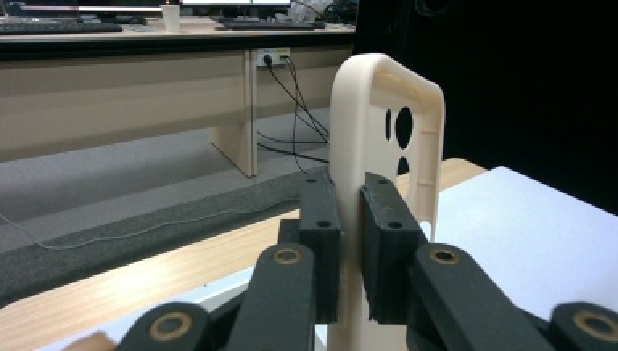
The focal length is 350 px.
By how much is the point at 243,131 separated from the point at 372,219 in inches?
66.70

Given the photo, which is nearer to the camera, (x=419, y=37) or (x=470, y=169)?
(x=470, y=169)

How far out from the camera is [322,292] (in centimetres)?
8.1

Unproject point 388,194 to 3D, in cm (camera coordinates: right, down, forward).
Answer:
(2.2, 0.5, 9.5)

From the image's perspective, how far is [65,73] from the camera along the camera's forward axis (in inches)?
46.48

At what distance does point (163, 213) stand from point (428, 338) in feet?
5.293

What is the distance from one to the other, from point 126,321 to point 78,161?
1.841 metres

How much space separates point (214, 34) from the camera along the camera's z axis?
1.249 meters

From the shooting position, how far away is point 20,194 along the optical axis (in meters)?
1.583

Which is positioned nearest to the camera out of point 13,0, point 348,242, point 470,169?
point 348,242

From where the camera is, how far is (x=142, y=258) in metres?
1.302

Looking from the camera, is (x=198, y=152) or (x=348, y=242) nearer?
(x=348, y=242)

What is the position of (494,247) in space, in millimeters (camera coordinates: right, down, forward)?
(254, 98, 469)

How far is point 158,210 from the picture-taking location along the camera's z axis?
5.100 ft

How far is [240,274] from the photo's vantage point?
1.312 ft

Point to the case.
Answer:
(380,160)

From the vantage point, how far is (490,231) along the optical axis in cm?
49.9

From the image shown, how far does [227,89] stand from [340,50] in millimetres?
618
